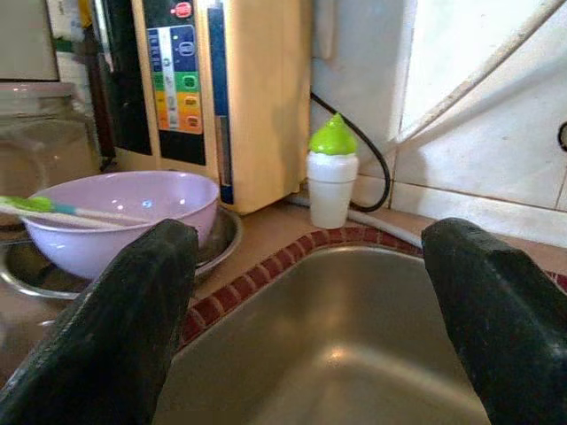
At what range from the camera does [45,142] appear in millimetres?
345

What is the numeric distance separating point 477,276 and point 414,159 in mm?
346

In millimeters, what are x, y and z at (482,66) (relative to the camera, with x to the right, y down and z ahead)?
(169, -120, 300)

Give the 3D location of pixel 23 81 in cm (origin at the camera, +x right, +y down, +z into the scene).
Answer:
(-24.8, -12.1, 33.9)

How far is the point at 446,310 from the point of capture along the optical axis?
90 millimetres

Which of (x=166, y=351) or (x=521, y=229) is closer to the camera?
(x=166, y=351)

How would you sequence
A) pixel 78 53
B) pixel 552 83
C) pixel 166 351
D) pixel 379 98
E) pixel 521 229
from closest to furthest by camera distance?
pixel 166 351, pixel 552 83, pixel 521 229, pixel 379 98, pixel 78 53

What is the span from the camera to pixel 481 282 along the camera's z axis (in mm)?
73

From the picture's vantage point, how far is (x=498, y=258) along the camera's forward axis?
0.072m

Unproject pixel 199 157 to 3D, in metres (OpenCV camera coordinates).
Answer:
(-0.083, -0.051, 0.355)

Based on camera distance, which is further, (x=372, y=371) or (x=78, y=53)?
(x=78, y=53)

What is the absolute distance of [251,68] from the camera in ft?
1.040

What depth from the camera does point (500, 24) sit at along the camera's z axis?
1.058ft

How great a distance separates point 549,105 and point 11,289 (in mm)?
457

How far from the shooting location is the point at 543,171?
33.4cm

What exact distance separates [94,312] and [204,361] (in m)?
0.206

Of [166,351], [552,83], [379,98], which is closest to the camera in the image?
[166,351]

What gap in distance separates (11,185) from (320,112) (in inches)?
13.12

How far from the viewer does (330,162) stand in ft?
1.112

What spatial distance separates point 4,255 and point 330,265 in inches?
10.37

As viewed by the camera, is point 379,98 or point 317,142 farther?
point 379,98

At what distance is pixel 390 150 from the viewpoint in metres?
0.399

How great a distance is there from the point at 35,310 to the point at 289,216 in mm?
245
